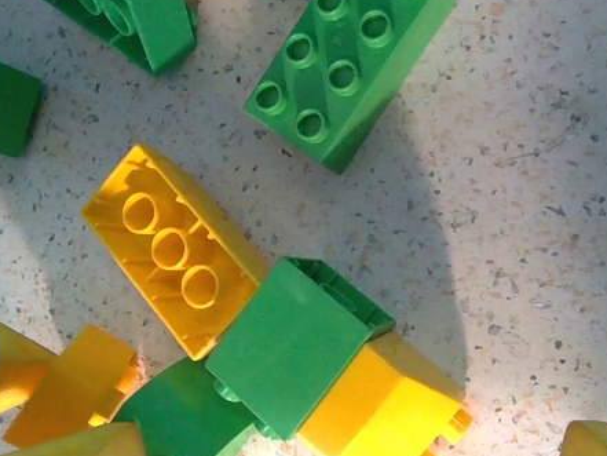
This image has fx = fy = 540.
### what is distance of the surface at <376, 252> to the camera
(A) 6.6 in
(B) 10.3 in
(A) 6.6 in

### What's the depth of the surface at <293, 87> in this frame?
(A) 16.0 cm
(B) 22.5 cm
(A) 16.0 cm

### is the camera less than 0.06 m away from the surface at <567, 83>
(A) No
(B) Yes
(A) No

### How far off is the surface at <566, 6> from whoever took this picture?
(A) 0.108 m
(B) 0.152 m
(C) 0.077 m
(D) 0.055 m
(B) 0.152 m

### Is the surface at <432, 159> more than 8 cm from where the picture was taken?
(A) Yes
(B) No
(A) Yes

